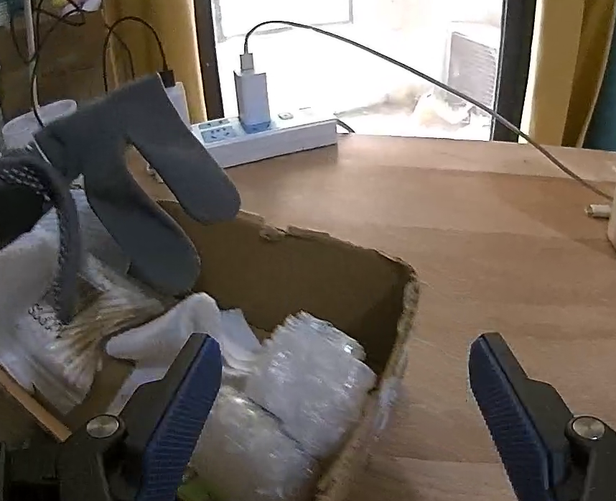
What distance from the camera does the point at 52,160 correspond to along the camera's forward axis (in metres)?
0.160

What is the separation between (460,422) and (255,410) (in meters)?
0.107

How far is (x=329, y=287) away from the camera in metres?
0.206

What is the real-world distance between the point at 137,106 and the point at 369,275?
0.394 ft

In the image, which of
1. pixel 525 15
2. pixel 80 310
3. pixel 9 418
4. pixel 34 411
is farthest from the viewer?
pixel 525 15

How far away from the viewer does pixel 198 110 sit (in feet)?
2.002

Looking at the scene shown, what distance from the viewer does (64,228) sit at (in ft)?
0.465

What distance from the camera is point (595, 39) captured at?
712 mm

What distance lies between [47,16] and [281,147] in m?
0.293

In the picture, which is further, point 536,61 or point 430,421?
point 536,61

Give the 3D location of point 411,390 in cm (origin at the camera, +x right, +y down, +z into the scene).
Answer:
(5.0, 7.0, 20.8)

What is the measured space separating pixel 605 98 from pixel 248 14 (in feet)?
5.247

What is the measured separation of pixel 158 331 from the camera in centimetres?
19.0

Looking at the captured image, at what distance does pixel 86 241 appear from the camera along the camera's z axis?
25.5 cm

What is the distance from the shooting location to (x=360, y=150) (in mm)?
427

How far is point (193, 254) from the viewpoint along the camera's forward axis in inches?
6.55

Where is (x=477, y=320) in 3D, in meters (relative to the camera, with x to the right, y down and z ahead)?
(0.097, 0.041, 0.240)

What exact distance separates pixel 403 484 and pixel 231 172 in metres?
0.318

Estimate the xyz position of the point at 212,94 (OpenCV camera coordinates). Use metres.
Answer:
(-0.173, -0.274, 0.744)

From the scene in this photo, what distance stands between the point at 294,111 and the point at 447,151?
16.5 cm

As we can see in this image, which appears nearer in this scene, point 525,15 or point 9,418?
point 9,418

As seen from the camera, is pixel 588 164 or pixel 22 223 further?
pixel 588 164

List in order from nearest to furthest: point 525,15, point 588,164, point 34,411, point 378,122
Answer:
point 34,411, point 588,164, point 525,15, point 378,122
